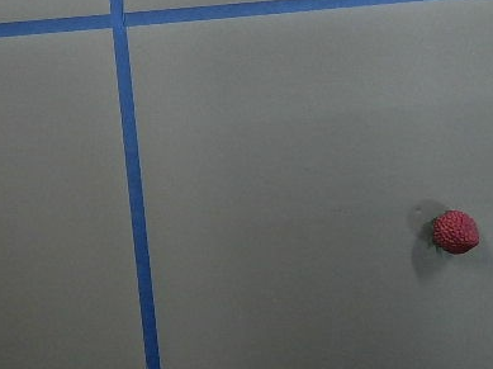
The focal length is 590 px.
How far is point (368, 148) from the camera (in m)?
0.435
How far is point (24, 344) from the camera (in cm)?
42.0
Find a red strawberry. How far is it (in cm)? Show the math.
Location: (454, 227)
Endpoints: (434, 232), (478, 232)
Apparent size = 478 - 434 = 44 px
Physical size: about 2.9 cm
Distance from the camera = focal length * physical size / apparent size = 590 * 2.9 / 44 = 38.9 cm
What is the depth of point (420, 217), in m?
0.438
